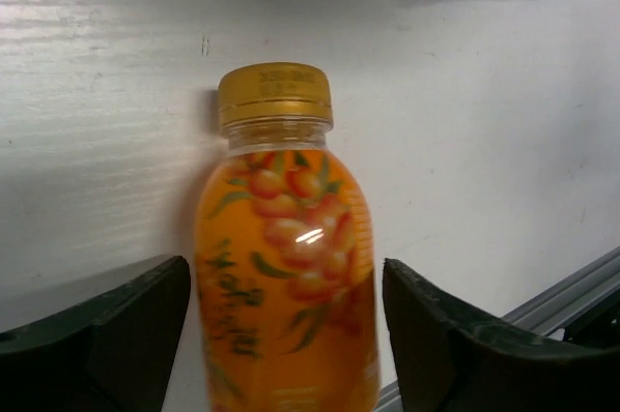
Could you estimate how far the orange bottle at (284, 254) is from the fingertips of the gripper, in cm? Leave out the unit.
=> 3.3
